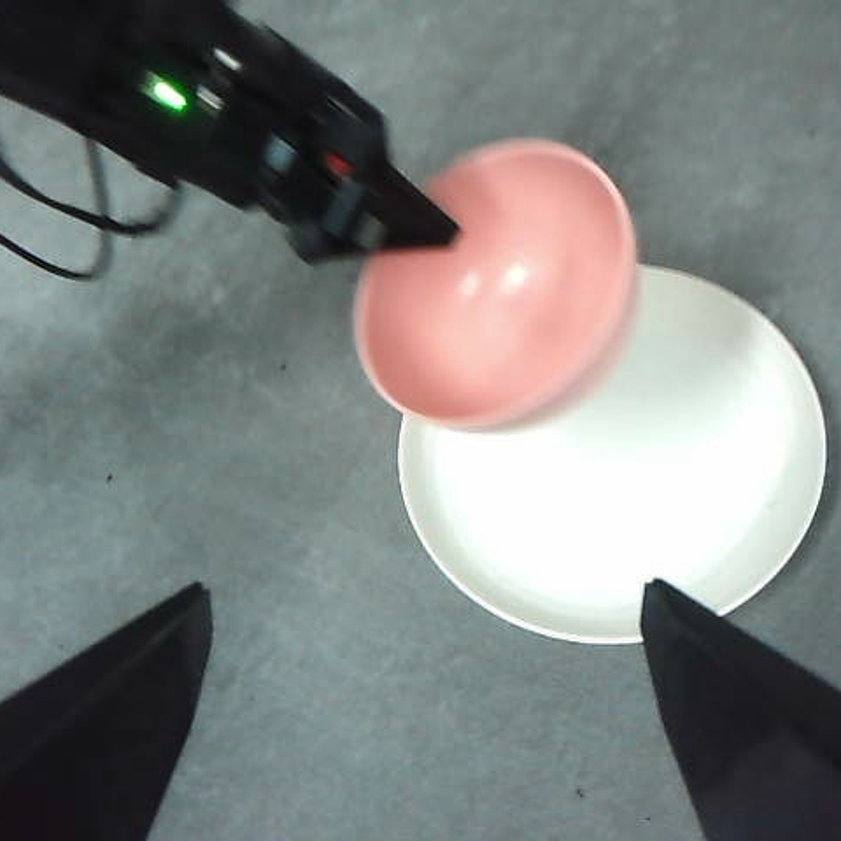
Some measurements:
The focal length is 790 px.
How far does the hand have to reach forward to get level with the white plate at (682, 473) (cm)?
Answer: 24.7 centimetres or so.
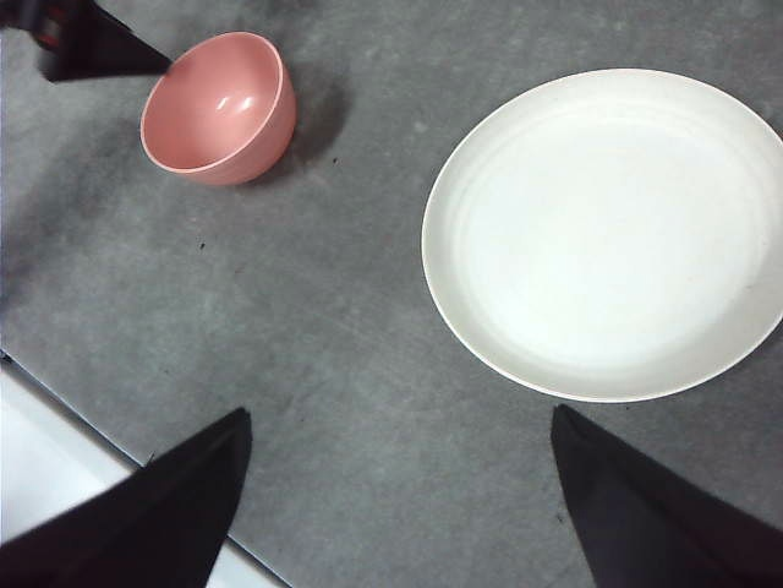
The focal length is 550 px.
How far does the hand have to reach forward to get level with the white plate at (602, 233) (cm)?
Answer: 21.3 centimetres or so.
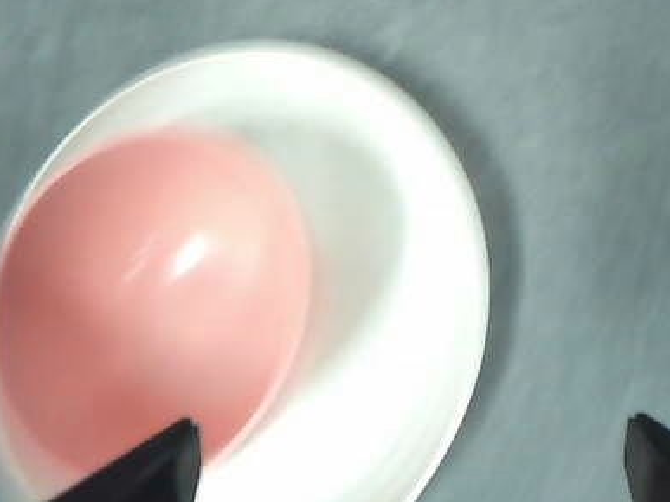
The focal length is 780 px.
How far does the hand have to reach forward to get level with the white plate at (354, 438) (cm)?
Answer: 13.7 centimetres or so.
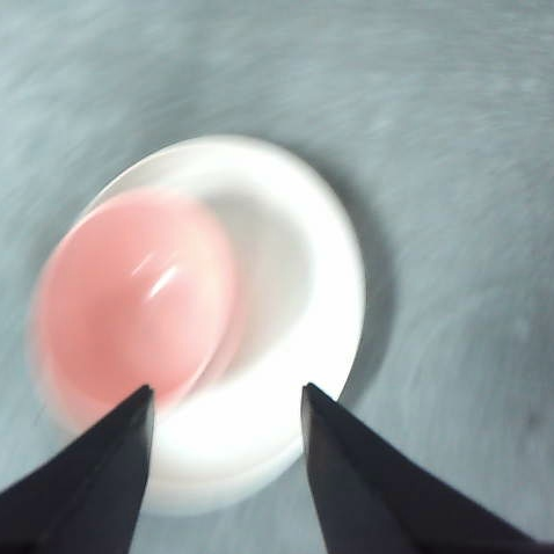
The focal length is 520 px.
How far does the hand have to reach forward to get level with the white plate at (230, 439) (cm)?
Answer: 11.9 centimetres or so.
